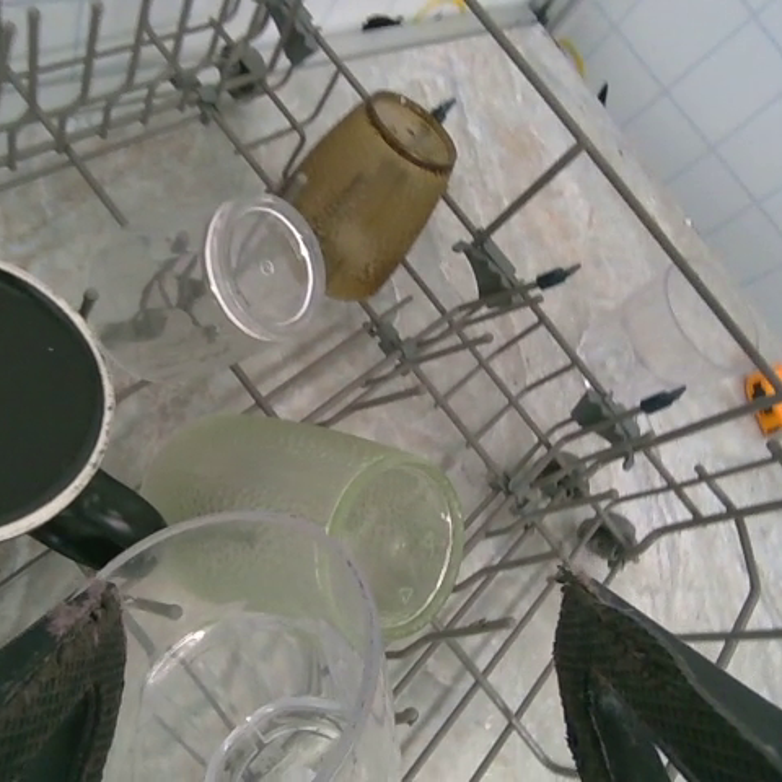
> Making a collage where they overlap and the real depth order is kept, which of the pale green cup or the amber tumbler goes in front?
The pale green cup
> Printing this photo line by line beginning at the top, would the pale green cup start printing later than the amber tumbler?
Yes
